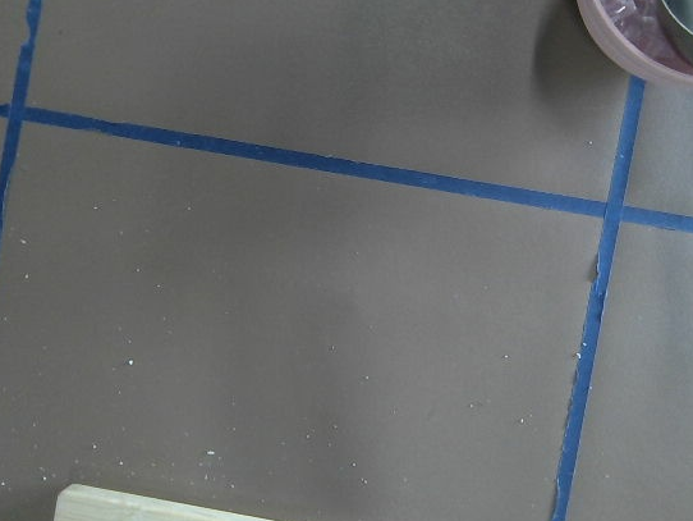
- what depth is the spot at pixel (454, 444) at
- 386 mm
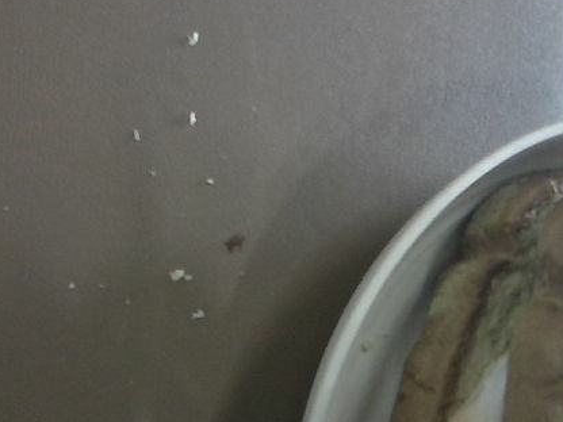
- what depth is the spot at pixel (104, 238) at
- 144 mm
